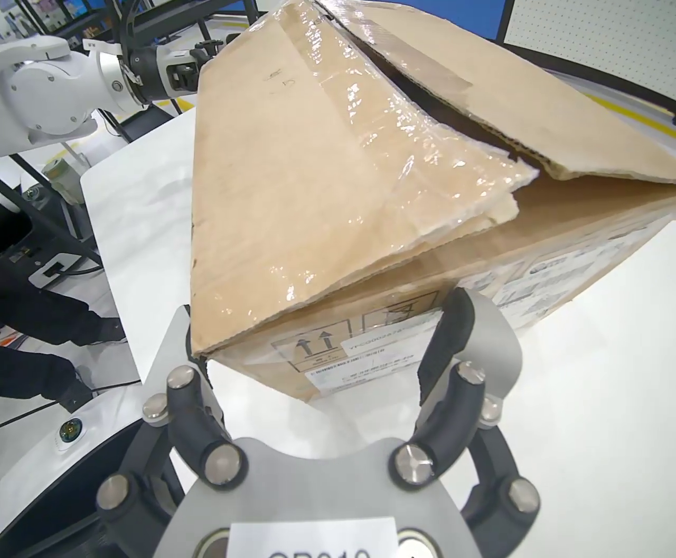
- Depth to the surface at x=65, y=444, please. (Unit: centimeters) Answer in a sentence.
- The distance from the camera to the surface at x=65, y=444 is 45.9 cm.
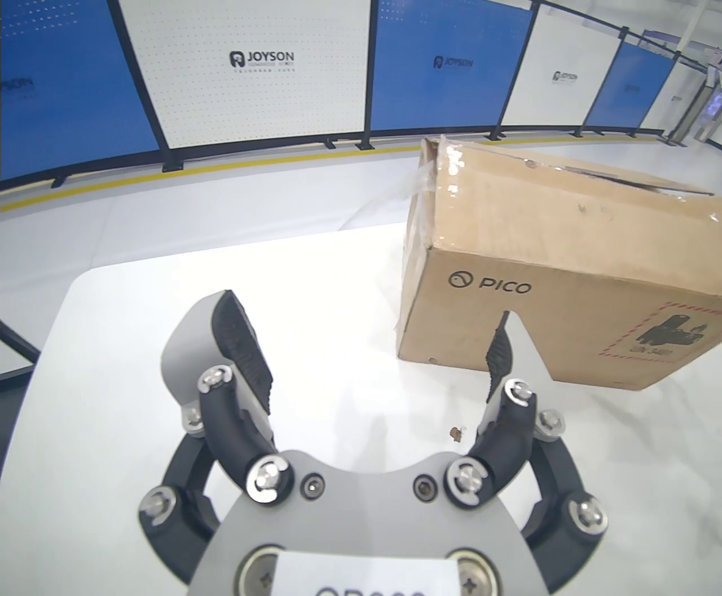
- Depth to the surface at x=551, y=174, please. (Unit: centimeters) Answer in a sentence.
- The distance from the camera to the surface at x=551, y=174 is 23.1 cm.
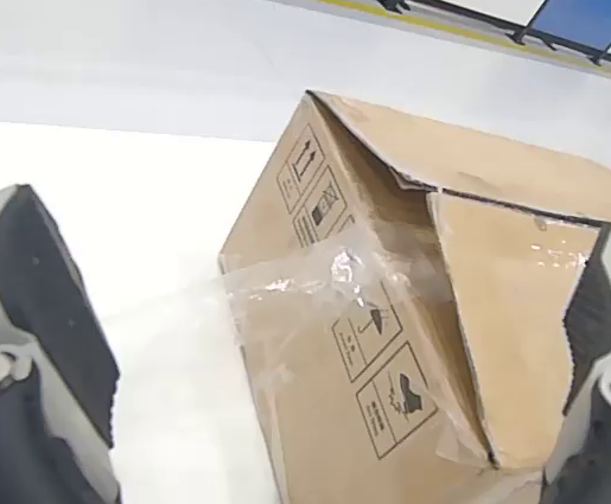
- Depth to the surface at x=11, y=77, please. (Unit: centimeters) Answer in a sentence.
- The distance from the camera to the surface at x=11, y=77 is 137.3 cm.
